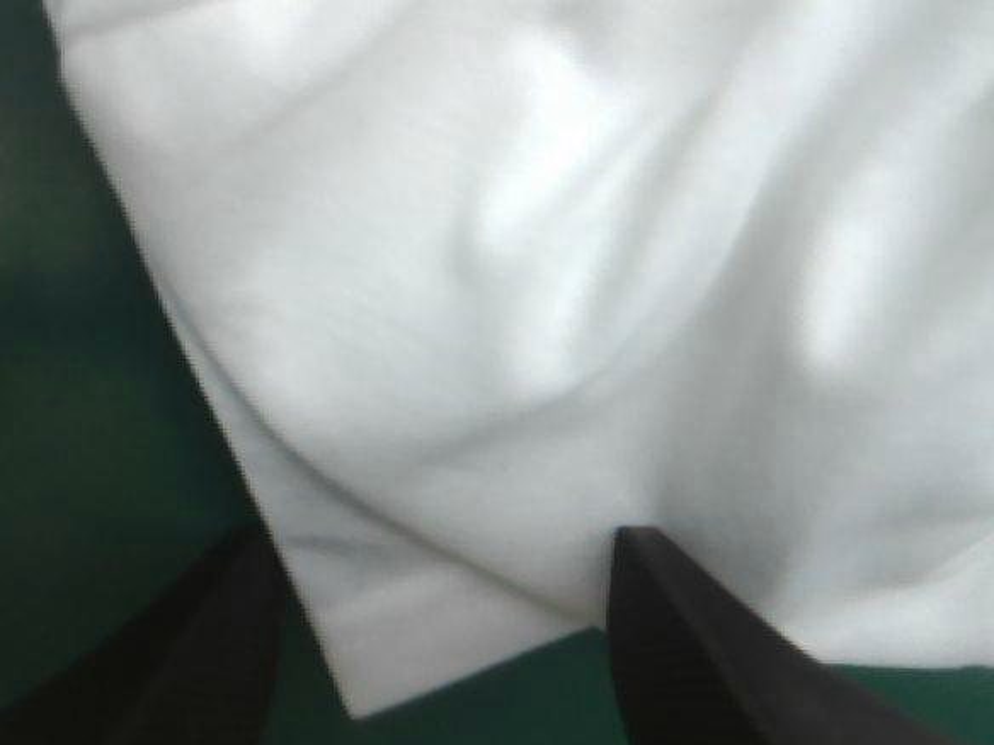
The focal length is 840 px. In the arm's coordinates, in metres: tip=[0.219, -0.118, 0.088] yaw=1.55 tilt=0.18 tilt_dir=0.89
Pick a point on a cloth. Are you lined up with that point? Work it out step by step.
Cloth: pixel (526, 276)
Going straight down, the gripper lands at: (447, 562)
Offset right in the image ~ 0.011 m
Offset up in the image ~ 0.045 m
Image right, in the arm's axes = (cos(yaw), sin(yaw)) = (cos(1.55), sin(1.55)) = (0.021, 1.000)
Image up, in the arm's axes = (-sin(yaw), cos(yaw)) = (-1.000, 0.021)
Move = offset right * image right + offset up * image up = 0.011 * (0.021, 1.000) + 0.045 * (-1.000, 0.021) = (-0.045, 0.012) m
Goal = tip + move = (0.219, -0.118) + (-0.045, 0.012) = (0.174, -0.106) m
Distance to move = sqrt((-0.045)**2 + 0.012**2) = 0.047 m
Lined up (within 0.02 m)? 0.047 >= 0.02, so no
